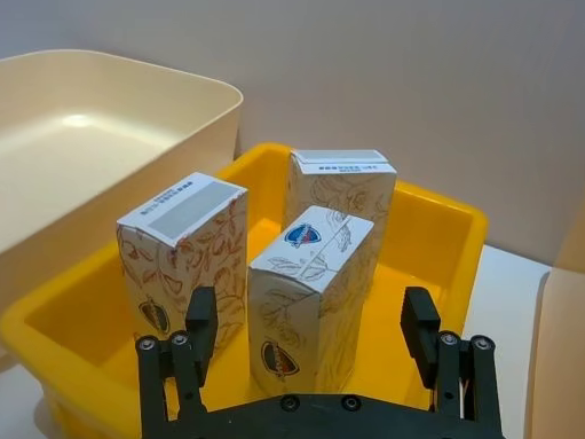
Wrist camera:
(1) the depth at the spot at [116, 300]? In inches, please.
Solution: 9.4in
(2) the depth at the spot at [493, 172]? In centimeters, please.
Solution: 38.5cm
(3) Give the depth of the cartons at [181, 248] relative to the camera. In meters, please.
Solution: 0.195m
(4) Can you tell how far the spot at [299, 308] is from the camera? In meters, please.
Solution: 0.183m
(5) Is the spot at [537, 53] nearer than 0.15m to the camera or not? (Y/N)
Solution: N
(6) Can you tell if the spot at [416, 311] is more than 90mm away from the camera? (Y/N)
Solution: Y
